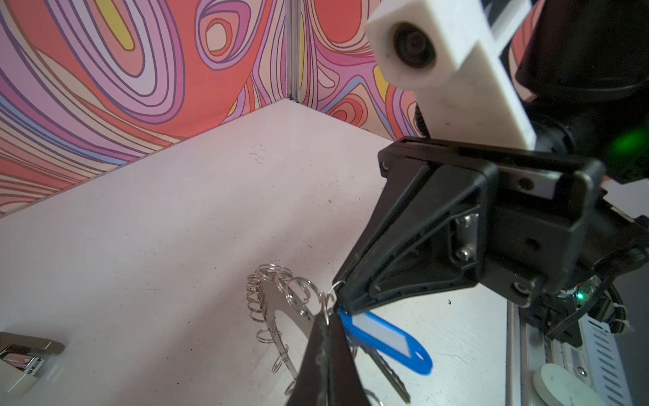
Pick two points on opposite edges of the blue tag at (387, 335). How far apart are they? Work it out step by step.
True span ≈ 1.4 cm
Endpoints: (379, 350), (393, 325)
Span in the image = √((393 − 379)² + (350 − 325)²) = 29 px
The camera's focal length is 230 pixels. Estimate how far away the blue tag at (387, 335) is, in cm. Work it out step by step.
Distance from the camera = focal length × true span ÷ span in the image = 230 × 1.4 ÷ 29 = 11.1 cm
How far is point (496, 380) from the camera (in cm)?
27.1
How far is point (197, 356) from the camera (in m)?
0.256
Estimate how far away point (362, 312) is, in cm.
11.2
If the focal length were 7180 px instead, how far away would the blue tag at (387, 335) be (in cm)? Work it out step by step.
Distance from the camera = focal length × true span ÷ span in the image = 7180 × 1.4 ÷ 29 = 346.6 cm
